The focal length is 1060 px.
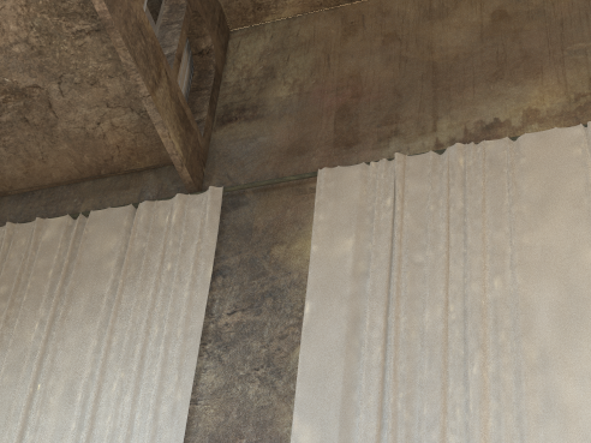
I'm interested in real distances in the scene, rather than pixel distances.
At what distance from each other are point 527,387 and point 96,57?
5296 mm

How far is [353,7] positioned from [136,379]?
5397mm

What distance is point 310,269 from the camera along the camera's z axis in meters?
9.54

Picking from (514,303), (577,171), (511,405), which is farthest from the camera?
(577,171)

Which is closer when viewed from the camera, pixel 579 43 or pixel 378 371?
pixel 378 371

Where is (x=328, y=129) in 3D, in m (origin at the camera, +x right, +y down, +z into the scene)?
(0.33, -0.93, 11.08)

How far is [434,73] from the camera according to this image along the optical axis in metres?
11.2

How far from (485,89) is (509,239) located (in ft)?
7.20

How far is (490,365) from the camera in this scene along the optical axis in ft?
27.1

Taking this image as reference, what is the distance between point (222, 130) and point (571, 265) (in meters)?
4.38

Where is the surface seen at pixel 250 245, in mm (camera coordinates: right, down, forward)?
(-436, 237, 10222)

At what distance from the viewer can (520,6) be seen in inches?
454

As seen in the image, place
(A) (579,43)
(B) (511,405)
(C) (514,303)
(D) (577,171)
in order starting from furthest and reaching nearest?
1. (A) (579,43)
2. (D) (577,171)
3. (C) (514,303)
4. (B) (511,405)

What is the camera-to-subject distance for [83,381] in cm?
934

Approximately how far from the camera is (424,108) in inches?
428

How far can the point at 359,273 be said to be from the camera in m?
9.35

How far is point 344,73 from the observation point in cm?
1164

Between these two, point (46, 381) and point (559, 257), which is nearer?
point (559, 257)

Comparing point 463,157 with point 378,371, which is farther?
point 463,157

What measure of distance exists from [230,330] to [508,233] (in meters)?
2.58

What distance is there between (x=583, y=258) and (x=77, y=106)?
5287 millimetres

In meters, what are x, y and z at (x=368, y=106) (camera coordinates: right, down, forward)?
(0.74, -1.16, 11.15)

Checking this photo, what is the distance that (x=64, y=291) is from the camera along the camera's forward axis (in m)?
10.4
